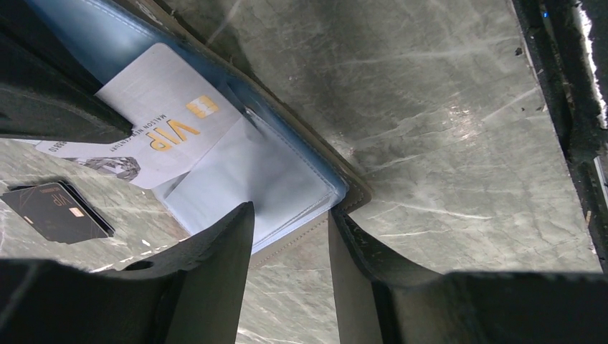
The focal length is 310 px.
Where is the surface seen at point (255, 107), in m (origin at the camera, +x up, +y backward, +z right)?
(0.027, -0.127, -0.019)

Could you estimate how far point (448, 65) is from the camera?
0.10 metres

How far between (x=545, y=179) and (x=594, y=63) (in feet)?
0.14

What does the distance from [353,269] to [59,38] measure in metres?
0.12

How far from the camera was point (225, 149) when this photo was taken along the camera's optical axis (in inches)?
5.56

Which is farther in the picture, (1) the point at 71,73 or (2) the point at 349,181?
(2) the point at 349,181

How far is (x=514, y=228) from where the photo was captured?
130 mm

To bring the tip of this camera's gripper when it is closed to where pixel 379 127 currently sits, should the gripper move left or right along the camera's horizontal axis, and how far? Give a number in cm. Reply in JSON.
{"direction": "right", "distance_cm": 3.6}

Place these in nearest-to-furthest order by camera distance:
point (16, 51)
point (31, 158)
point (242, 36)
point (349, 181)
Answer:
point (16, 51)
point (242, 36)
point (349, 181)
point (31, 158)

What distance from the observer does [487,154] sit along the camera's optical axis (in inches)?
4.49

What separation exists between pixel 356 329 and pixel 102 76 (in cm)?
11.8

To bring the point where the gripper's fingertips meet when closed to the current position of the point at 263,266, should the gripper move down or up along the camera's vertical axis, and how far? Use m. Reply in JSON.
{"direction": "down", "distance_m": 0.044}

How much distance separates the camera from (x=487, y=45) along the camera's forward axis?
0.306 ft

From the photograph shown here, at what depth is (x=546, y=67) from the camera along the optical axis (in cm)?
9.2

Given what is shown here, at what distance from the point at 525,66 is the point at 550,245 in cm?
8.1

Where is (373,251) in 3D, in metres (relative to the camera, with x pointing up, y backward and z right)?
(-0.022, -0.088, 0.020)

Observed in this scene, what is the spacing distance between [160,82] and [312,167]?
6.6 cm

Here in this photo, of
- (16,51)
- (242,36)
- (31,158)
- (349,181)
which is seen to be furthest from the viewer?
(31,158)

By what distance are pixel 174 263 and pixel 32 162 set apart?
0.705ft

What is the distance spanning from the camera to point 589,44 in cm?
8.5

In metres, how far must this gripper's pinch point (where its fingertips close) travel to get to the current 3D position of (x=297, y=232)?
0.03

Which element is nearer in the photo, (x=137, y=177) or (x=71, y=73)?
(x=71, y=73)

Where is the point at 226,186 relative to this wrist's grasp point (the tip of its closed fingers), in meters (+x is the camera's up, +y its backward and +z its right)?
(0.011, -0.003, -0.032)

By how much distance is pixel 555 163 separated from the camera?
10.9cm

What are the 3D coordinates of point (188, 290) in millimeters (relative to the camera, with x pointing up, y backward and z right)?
(-23, -61, -23)

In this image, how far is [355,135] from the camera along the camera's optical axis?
0.413ft

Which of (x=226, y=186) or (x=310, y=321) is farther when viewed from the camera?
(x=310, y=321)
